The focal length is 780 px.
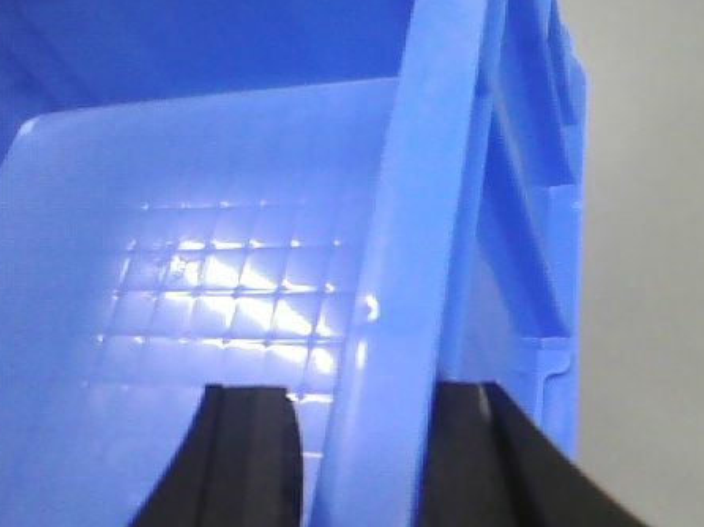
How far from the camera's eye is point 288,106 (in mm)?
387

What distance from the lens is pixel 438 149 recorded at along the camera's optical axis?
12.3 cm

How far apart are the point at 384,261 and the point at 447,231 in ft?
0.034

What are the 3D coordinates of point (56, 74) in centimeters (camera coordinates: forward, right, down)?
(39.9, -15.2, -9.7)

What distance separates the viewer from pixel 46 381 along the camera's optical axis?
13.25 inches

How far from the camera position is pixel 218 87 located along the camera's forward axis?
1.235 feet

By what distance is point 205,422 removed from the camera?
3.96 inches

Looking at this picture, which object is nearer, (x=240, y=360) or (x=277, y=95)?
(x=240, y=360)

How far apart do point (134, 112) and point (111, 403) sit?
0.496ft

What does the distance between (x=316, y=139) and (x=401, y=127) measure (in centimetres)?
24.5

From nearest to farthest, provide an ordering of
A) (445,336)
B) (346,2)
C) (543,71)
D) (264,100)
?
(445,336) → (543,71) → (346,2) → (264,100)

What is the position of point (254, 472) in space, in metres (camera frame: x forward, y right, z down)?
(0.091, -0.011, 0.024)

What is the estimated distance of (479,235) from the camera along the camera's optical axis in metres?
0.162

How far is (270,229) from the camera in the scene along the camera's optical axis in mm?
345

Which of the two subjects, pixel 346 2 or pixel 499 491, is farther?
pixel 346 2

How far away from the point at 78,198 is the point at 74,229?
1.7 cm

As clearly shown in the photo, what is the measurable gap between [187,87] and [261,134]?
4.4 centimetres

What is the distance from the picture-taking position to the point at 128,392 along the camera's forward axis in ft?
1.041

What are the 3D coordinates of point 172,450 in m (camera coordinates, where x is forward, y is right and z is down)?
(0.336, -0.075, 0.079)

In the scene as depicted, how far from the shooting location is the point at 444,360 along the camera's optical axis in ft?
0.376

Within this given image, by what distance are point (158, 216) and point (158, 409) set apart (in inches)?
3.99

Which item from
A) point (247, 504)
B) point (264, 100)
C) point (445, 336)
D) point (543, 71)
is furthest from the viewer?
point (264, 100)

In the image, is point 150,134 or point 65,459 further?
point 150,134
